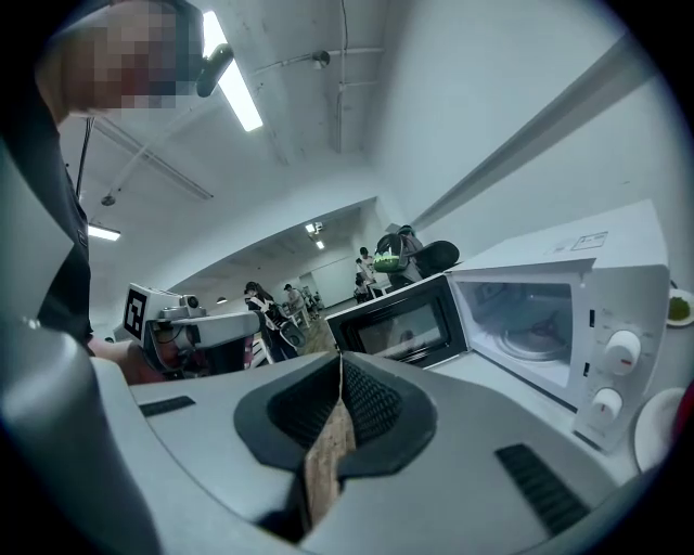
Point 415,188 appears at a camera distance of 1.80 m.
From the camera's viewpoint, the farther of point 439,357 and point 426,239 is point 426,239.
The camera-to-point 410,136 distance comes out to 1.39 m.
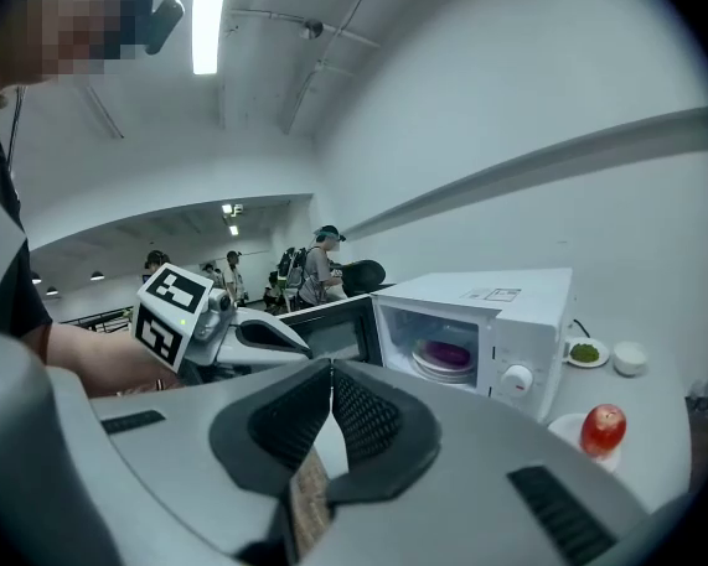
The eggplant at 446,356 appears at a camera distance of 0.44 m.
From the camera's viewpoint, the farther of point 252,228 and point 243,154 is point 252,228.
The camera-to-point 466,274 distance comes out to 0.50 m.
